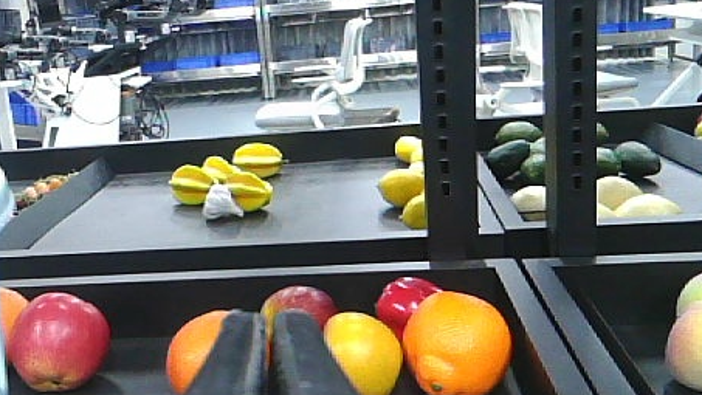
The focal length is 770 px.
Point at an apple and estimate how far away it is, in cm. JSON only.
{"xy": [61, 336], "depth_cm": 73.3}
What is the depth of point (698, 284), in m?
0.729
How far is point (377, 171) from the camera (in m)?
1.477
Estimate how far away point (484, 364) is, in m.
0.654
